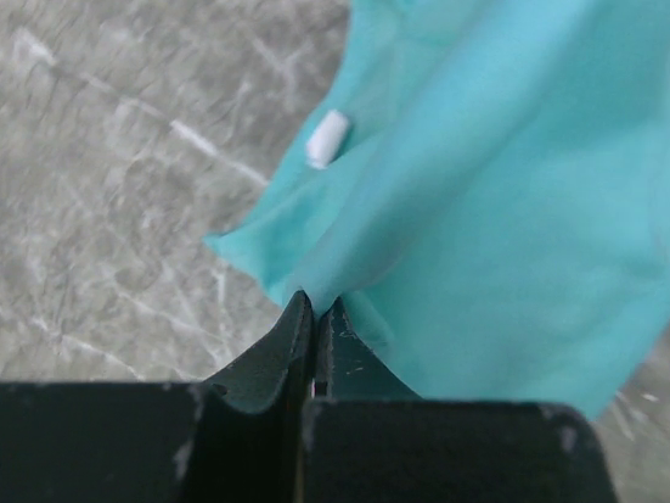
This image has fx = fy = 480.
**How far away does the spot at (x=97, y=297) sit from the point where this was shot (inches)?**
The spot at (x=97, y=297) sits about 10.1 inches away.

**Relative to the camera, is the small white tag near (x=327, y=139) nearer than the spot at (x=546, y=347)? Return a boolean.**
False

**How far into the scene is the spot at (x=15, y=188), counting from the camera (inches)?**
Roughly 10.5 inches from the viewpoint.

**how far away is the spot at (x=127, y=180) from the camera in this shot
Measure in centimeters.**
The depth is 26.1 centimeters.

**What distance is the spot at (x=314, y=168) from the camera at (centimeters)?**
24.4 centimeters.

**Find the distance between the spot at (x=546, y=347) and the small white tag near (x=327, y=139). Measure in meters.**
About 0.140 meters, straight-line.

